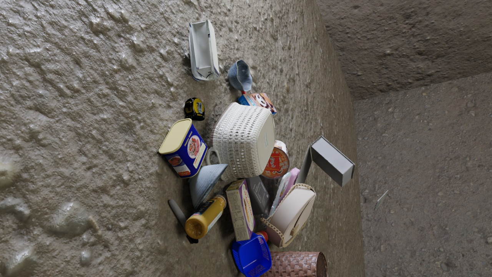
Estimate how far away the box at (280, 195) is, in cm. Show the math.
Opposite edges: (299, 172), (267, 218)
Physical span: about 19.9 cm
Apparent span = sqrt((299 - 267)^2 + (218 - 172)^2) = 56 px
Focal length: about 350 px
Distance = focal length * physical span / apparent span = 350 * 19.9 / 56 = 124.4 cm
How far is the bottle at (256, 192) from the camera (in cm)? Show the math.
Opposite edges: (254, 176), (263, 214)
Physical span: about 12.6 cm
Apparent span = sqrt((263 - 254)^2 + (214 - 176)^2) = 39 px
Distance = focal length * physical span / apparent span = 350 * 12.6 / 39 = 113.1 cm
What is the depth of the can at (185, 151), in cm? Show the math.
Opposite edges: (167, 132), (199, 169)
Physical span: about 11.7 cm
Apparent span = sqrt((199 - 167)^2 + (169 - 132)^2) = 49 px
Distance = focal length * physical span / apparent span = 350 * 11.7 / 49 = 83.6 cm
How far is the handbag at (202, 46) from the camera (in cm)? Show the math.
Opposite edges: (200, 21), (206, 80)
Physical span: about 17.0 cm
Apparent span = sqrt((206 - 200)^2 + (80 - 21)^2) = 59 px
Distance = focal length * physical span / apparent span = 350 * 17.0 / 59 = 100.8 cm
